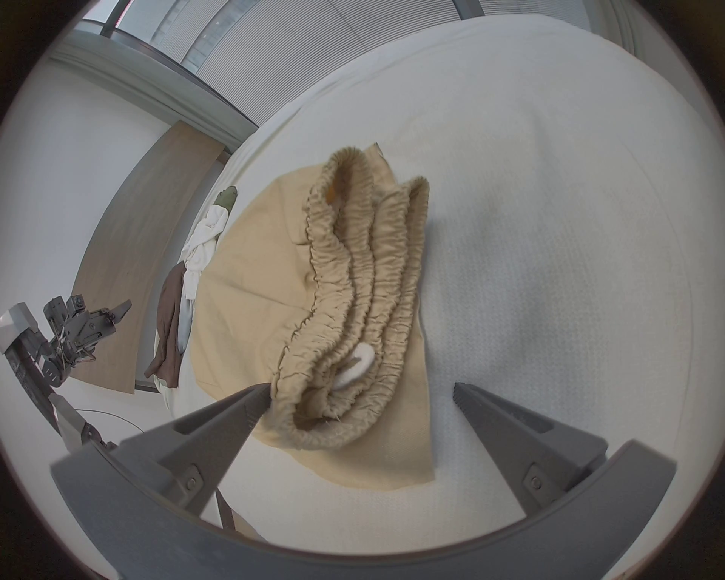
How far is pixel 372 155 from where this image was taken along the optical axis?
0.151 metres

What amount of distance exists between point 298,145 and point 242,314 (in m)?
0.338

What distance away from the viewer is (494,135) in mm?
104

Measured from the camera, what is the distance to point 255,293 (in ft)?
0.440

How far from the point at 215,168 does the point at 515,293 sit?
5.239 ft

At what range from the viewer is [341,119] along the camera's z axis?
0.813 feet

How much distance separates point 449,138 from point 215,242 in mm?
483

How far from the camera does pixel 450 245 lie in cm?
10.5

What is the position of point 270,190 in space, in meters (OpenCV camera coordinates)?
(-0.089, -0.098, 0.167)

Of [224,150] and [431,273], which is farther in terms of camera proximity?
[224,150]

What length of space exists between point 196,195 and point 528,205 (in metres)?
1.410

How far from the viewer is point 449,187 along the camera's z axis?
115 millimetres

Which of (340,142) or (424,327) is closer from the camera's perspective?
(424,327)

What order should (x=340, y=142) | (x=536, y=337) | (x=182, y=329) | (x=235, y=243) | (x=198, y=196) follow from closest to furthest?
(x=536, y=337), (x=235, y=243), (x=340, y=142), (x=182, y=329), (x=198, y=196)

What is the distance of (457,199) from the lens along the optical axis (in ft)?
0.360

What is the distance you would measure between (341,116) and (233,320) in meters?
0.339

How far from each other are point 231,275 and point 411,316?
159 mm

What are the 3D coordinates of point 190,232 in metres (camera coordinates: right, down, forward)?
(-0.853, -0.292, 0.755)

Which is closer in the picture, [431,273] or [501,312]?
[501,312]

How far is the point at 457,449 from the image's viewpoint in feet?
0.235

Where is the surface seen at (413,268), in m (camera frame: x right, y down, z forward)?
(0.026, -0.011, 0.095)

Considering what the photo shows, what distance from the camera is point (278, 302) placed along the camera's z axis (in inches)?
4.76

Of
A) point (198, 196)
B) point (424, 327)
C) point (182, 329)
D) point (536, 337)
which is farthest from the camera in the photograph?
point (198, 196)
